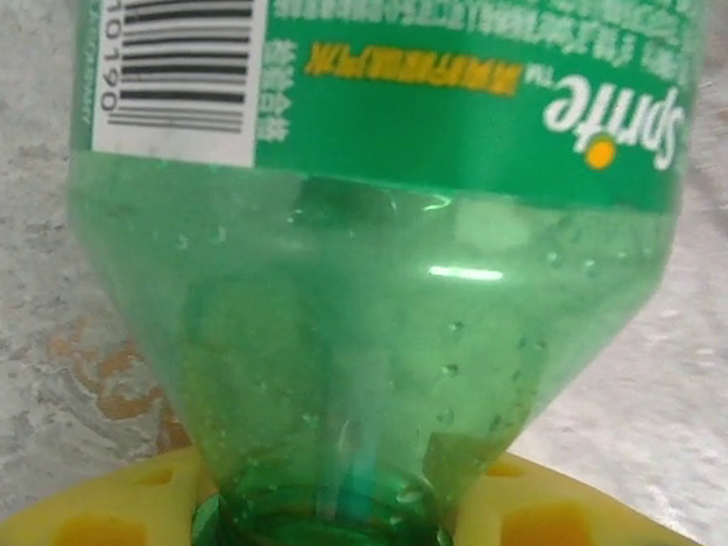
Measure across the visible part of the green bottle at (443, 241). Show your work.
Physical size ≈ 5.7 cm
Edges: (82, 241), (671, 241)
Size in pixels = 671 − 82 = 589 px
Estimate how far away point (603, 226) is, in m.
0.056
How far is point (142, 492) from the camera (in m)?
0.076
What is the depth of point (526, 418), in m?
0.066
